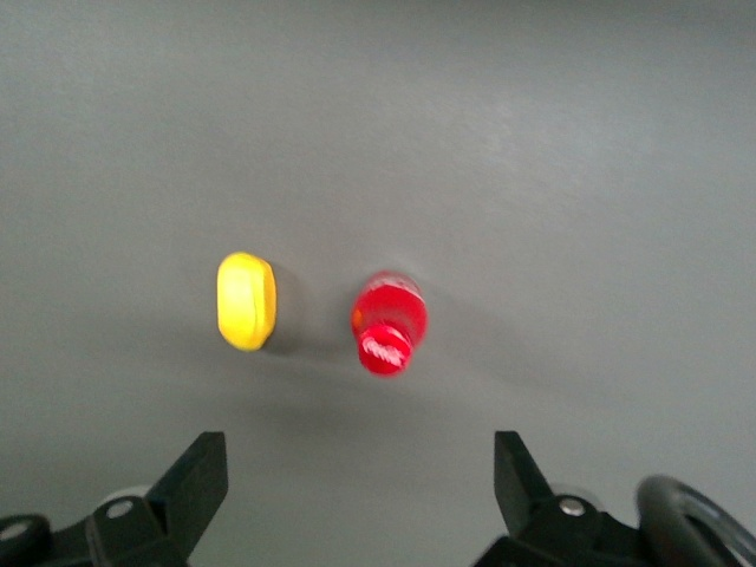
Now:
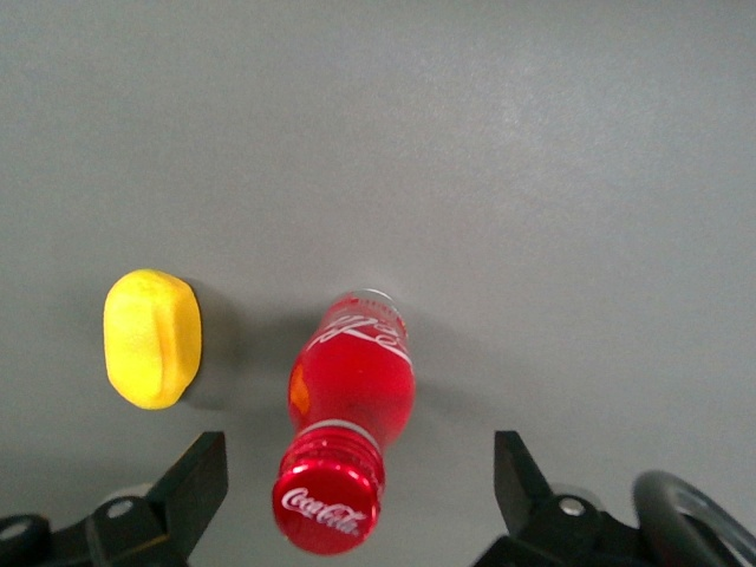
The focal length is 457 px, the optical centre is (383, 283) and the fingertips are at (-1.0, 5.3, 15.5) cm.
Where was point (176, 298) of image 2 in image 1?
[263, 271]
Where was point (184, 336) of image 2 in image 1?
[268, 298]
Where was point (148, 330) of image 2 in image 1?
[247, 291]
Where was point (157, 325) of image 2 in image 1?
[253, 288]
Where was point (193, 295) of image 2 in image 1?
[271, 272]
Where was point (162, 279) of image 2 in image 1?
[253, 258]
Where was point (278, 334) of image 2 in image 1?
[330, 302]
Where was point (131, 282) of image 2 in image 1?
[234, 259]
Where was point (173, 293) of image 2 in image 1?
[262, 268]
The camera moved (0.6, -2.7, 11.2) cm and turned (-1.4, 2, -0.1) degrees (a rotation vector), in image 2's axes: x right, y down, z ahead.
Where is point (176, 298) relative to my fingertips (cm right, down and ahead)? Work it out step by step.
Match in image 1: (263, 271)
Lens distortion: small
Without the rotation = (263, 271) rotated by (1.4, -2, 0.1) degrees = (246, 259)
Parallax in x = 246 − 176 = 70 px
Pixels from centre = 246 − 383 = -137 px
Depth = (focal length × move right − pixels from centre × move ahead) ÷ parallax = (457 × 0.6 − (-137) × 11.2) ÷ 70 = (274.2 − (-1534.4)) ÷ 70 = 1808.6 ÷ 70 = 25.8 cm
Right of the camera = (x − centre x) × depth ÷ focal length = (176 − 383) × 25.8 ÷ 457 = -11.7 cm
Down from the camera = (y − centre y) × depth ÷ focal length = (298 − 283) × 25.8 ÷ 457 = 0.8 cm
From the fingertips = (right, down, depth) − fingertips = (-11.7, 0.8, 25.8) − (-1.0, 5.3, 15.5) = (-10.7, -4.5, 10.3) cm
Would the fingertips close on that exact spot? no
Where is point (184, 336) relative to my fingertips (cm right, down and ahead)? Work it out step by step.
Match in image 1: (268, 298)
Lens distortion: small
Without the rotation = (268, 298) rotated by (1.4, -2, 0.1) degrees = (251, 287)
Parallax in x = 251 − 184 = 67 px
Pixels from centre = 251 − 383 = -132 px
Depth = (focal length × move right − pixels from centre × move ahead) ÷ parallax = (457 × 0.6 − (-132) × 11.2) ÷ 67 = (274.2 − (-1478.4)) ÷ 67 = 1752.6 ÷ 67 = 26.2 cm
Right of the camera = (x − centre x) × depth ÷ focal length = (184 − 383) × 26.2 ÷ 457 = -11.4 cm
Down from the camera = (y − centre y) × depth ÷ focal length = (336 − 283) × 26.2 ÷ 457 = 3.0 cm
From the fingertips = (right, down, depth) − fingertips = (-11.4, 3.0, 26.2) − (-1.0, 5.3, 15.5) = (-10.4, -2.3, 10.7) cm
Would the fingertips close on that exact spot? no
